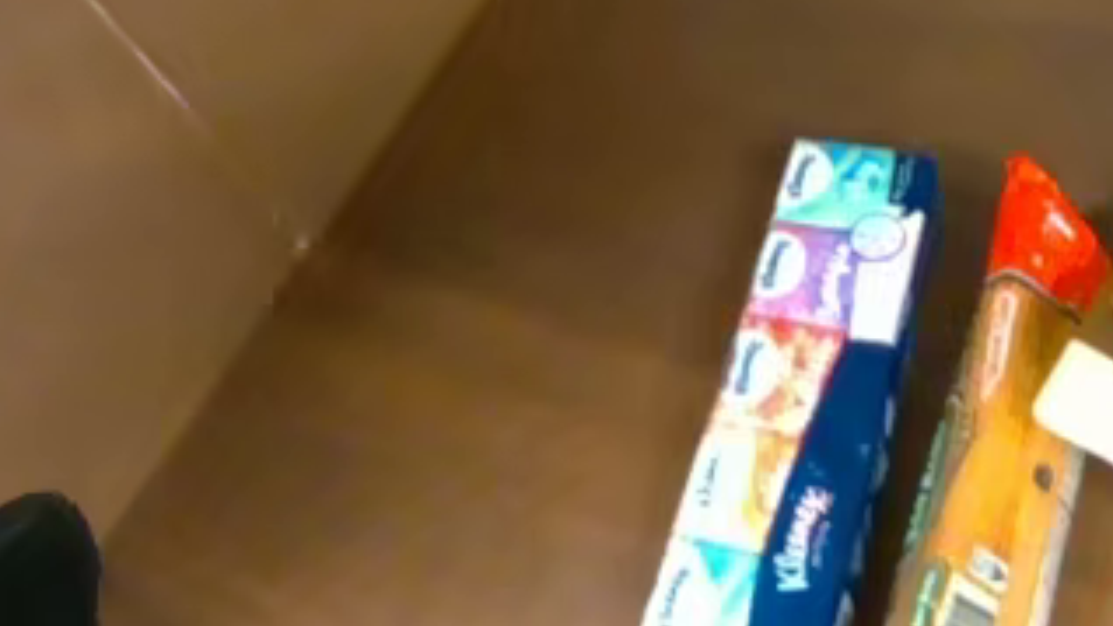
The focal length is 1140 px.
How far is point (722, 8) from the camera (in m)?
0.756
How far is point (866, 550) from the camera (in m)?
0.505
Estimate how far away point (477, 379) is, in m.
0.616
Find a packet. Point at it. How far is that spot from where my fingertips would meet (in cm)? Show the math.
Where the fingertips would meet: at (712, 553), depth ≈ 9.5 cm
Packet: at (981, 564), depth ≈ 43.9 cm
Forward = object depth - fingertip depth = 43.9 - 9.5 = 34.4 cm
Right of the fingertips ≈ 10.1 cm
Down from the fingertips ≈ 12.6 cm
Distance = √(forward² + right² + down²) = √(34.4² + 10.1² + 12.6²) = 38.0 cm
